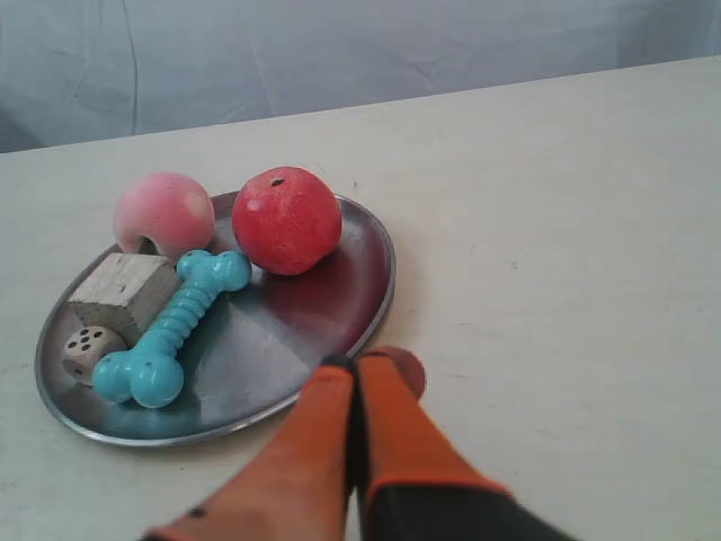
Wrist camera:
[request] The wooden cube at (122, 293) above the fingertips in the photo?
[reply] Yep.
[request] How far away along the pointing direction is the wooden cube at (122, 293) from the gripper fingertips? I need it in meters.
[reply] 0.236m.
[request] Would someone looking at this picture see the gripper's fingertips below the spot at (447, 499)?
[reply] Nope.
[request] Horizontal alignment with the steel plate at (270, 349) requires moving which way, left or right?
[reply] Left.
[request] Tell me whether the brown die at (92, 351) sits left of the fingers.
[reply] Yep.
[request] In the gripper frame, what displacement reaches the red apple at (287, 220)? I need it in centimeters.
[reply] 4.6cm to the left; 4.6cm down; 27.0cm forward.
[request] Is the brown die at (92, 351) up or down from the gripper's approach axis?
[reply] Down.
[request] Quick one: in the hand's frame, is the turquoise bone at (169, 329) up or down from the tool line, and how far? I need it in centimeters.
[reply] 10.9cm down.
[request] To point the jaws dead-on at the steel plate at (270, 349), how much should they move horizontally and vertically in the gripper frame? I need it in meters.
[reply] 0.056m to the left; 0.122m down.
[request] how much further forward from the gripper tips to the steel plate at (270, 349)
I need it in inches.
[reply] 8.8in.
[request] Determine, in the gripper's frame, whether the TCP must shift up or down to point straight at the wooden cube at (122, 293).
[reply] Down.
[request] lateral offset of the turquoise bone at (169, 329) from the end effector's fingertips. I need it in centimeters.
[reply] 12.3cm to the left.
